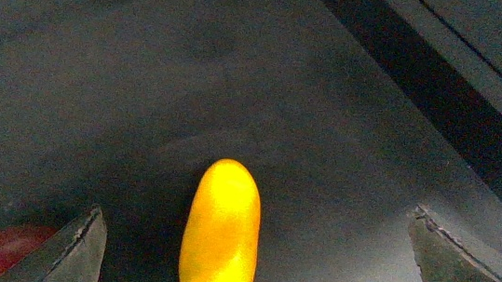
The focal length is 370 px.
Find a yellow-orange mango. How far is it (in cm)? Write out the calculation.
Pixel: (219, 243)
Opposite edges: (181, 240), (257, 250)
Span in the image = √((257 − 181)² + (250 − 240)²) = 77 px
True span ≈ 5.6 cm
Depth = focal length × true span ÷ span in the image = 370 × 5.6 ÷ 77 = 26.9 cm
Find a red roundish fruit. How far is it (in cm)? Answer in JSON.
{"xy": [6, 252], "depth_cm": 26.1}
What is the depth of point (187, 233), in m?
0.273
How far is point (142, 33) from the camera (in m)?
0.430
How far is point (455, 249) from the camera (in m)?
0.080
